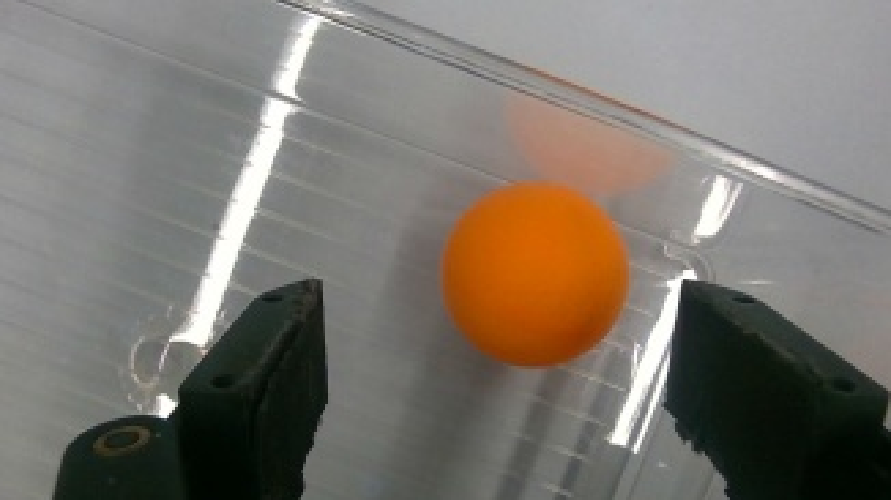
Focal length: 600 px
- Is the orange ball @ (531,277)'s width under 2 cm?
= no
